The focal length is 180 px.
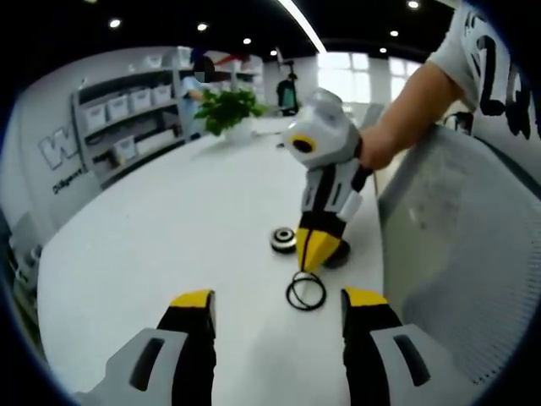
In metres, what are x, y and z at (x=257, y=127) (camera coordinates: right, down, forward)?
(-0.138, -0.613, 1.278)

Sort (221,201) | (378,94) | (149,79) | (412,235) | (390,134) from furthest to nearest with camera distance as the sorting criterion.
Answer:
1. (378,94)
2. (149,79)
3. (221,201)
4. (412,235)
5. (390,134)

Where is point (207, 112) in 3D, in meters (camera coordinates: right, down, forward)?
(-0.319, -0.445, 0.720)

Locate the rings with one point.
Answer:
(306,292)

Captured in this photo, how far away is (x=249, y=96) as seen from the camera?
745mm

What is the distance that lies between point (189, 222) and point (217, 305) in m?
0.198

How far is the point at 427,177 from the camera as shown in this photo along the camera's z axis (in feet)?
0.700

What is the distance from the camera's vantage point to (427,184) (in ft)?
0.695

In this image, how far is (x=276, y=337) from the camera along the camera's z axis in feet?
0.479

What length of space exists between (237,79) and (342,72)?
266.8 cm

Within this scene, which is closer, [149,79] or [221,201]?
[221,201]

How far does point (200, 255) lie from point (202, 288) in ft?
0.205

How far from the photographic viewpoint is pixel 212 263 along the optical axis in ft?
0.780

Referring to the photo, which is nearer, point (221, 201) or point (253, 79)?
point (221, 201)

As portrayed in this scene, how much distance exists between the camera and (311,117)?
0.538 ft

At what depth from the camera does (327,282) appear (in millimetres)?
196

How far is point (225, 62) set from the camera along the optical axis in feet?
8.671

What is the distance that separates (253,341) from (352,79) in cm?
511.2
